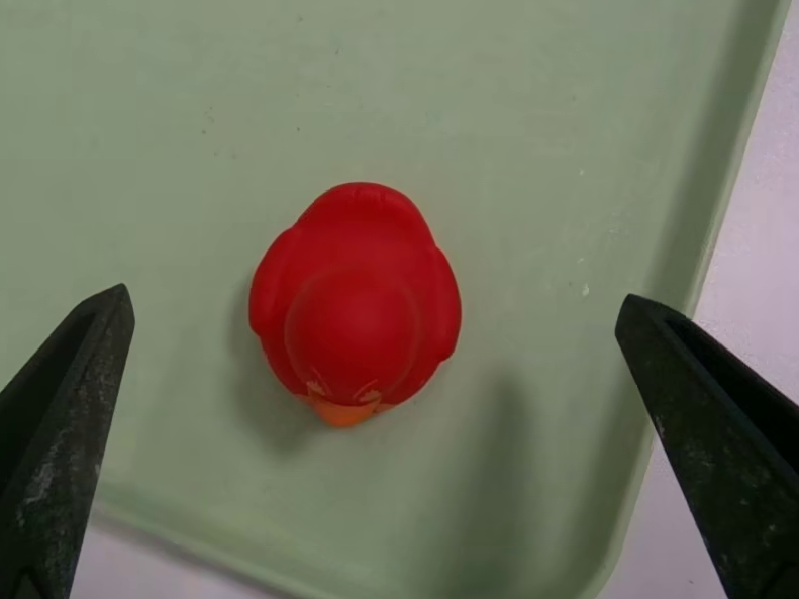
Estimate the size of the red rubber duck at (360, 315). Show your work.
Real size: about 4.7 cm
Endpoints: (302, 213), (408, 399)
Apparent size = sqrt((408 - 302)^2 + (399 - 213)^2) = 214 px
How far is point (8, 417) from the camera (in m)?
0.087
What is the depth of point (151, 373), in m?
0.160
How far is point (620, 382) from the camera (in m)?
0.157
